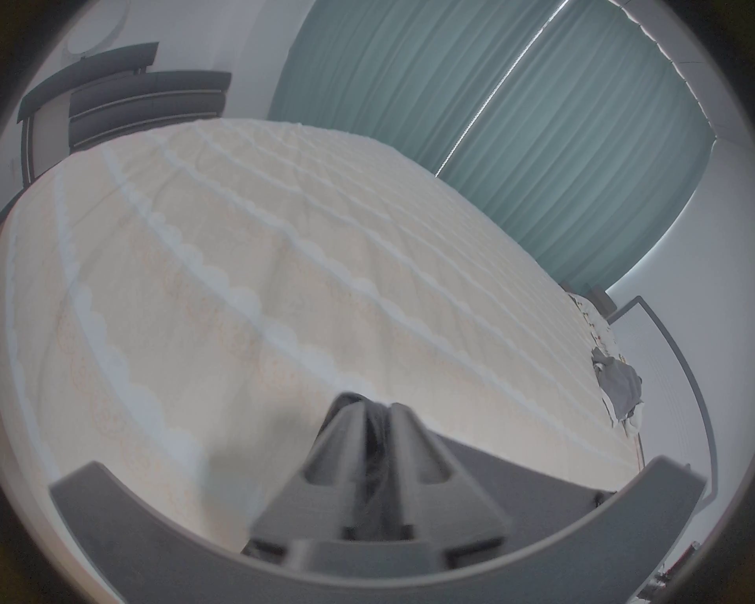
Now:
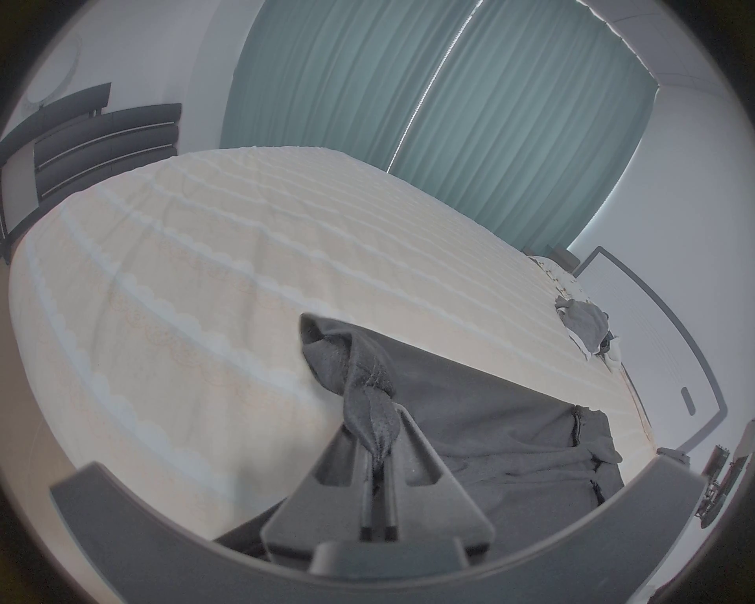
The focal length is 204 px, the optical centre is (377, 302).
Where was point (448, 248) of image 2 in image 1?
[506, 282]
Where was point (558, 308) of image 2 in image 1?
[595, 363]
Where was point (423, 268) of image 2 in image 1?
[486, 314]
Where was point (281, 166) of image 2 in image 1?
[327, 149]
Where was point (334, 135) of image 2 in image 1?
[385, 128]
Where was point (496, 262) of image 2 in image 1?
[545, 302]
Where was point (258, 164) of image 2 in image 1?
[300, 144]
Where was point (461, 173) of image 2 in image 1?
[513, 190]
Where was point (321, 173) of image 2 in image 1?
[371, 165]
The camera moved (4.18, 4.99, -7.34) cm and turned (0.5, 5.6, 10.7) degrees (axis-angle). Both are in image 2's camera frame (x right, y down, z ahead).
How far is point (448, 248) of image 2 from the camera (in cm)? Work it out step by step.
Match in image 1: (506, 282)
Lens distortion: too large to triangulate
Depth ≈ 47.3 cm
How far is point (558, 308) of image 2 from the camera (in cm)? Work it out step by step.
Match in image 1: (595, 363)
Lens distortion: too large to triangulate
Depth ≈ 61.2 cm
